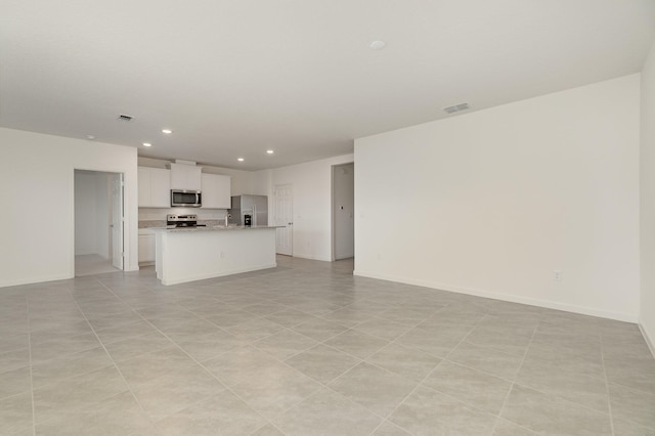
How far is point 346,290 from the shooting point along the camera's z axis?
4.86 m

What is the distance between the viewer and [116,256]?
7.02 m

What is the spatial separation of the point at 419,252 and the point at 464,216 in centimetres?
98

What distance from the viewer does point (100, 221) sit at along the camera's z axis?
29.6ft

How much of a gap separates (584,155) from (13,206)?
8845 mm

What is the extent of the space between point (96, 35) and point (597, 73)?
499cm

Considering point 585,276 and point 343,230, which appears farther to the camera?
point 343,230

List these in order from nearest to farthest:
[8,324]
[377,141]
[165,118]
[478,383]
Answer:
1. [478,383]
2. [8,324]
3. [165,118]
4. [377,141]

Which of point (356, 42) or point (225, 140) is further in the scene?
point (225, 140)

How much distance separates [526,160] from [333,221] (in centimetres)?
469

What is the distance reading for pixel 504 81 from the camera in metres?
3.44

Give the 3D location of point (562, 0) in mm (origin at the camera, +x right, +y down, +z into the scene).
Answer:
(1706, -1580, 2158)

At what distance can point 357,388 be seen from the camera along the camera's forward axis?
6.88ft

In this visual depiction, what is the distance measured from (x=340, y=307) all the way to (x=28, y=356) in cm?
308

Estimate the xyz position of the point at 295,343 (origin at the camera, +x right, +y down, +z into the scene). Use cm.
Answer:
(-31, 120, 283)

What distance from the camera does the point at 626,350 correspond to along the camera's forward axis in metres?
2.68

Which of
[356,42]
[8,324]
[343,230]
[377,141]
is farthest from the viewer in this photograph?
[343,230]

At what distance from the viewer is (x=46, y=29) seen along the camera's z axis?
2424 millimetres

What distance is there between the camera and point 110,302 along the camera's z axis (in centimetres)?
420

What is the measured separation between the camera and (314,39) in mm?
2598

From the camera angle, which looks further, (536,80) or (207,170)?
(207,170)

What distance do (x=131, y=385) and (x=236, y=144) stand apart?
5127 millimetres

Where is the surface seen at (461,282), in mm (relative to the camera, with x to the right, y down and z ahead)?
(2089, 1017, 4648)
